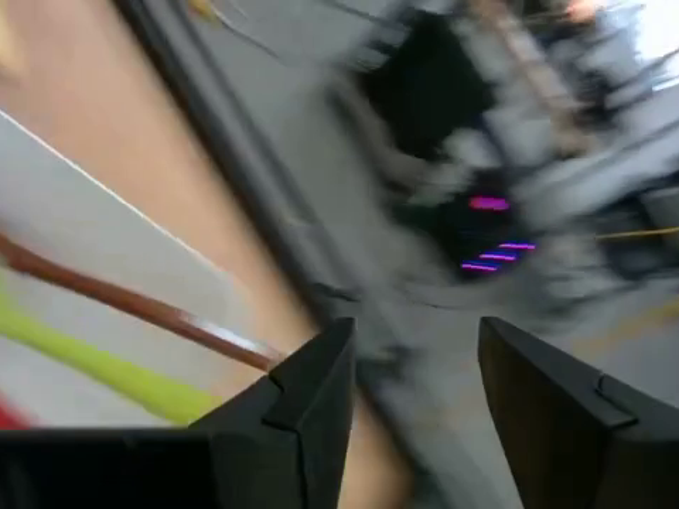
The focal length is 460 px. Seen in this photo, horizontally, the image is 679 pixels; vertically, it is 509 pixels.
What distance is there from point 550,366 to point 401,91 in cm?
231.1

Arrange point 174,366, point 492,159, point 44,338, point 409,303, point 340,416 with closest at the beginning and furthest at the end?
point 340,416 < point 44,338 < point 174,366 < point 409,303 < point 492,159

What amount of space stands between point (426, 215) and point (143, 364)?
7.296 feet

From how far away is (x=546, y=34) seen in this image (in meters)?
2.585

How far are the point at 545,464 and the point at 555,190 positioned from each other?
2.998m

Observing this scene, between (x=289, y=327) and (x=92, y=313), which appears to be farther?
(x=289, y=327)

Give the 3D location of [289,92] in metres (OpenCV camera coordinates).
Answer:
(-0.232, -0.763, 2.180)

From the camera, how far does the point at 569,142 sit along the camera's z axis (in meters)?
2.169

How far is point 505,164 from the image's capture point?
2.281m

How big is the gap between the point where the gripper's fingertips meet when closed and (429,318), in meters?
2.062

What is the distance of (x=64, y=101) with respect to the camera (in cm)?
33.0

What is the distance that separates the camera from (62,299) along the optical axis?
0.222m

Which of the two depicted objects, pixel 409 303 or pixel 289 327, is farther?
pixel 409 303

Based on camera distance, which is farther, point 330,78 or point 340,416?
point 330,78

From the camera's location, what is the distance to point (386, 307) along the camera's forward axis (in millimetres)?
1926

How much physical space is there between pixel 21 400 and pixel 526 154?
8.100 ft

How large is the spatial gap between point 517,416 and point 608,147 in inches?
117.32

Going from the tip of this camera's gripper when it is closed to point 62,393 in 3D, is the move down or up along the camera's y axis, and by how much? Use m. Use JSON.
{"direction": "down", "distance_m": 0.040}

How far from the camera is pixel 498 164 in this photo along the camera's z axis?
90.20 inches

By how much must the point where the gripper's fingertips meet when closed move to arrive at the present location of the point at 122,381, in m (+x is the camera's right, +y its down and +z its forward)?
(-0.106, 0.032, 0.083)

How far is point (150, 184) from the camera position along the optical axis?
0.345 meters

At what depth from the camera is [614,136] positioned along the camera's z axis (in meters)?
2.532

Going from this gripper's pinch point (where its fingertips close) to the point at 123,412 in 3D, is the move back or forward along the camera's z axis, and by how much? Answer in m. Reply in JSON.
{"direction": "forward", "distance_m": 0.106}

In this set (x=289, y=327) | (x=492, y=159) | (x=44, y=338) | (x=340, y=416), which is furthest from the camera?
(x=492, y=159)

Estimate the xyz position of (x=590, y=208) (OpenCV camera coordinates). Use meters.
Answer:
(1.533, -0.281, 2.681)

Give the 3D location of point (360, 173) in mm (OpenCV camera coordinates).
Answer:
(107, -407, 2298)

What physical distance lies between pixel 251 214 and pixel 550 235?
2.818 m
